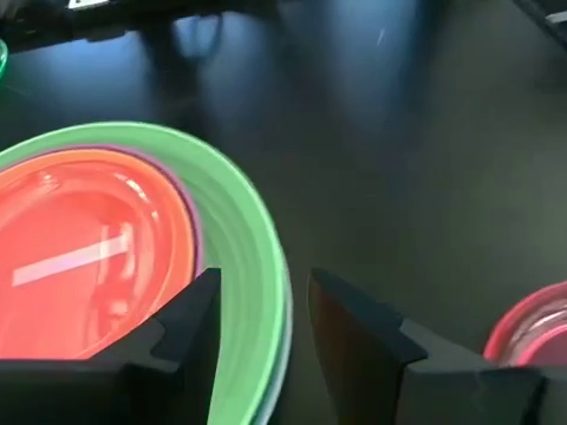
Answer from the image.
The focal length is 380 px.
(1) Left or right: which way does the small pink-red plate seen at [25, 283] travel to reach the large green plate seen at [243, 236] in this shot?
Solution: right
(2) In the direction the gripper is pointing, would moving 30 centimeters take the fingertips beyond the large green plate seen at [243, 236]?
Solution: yes
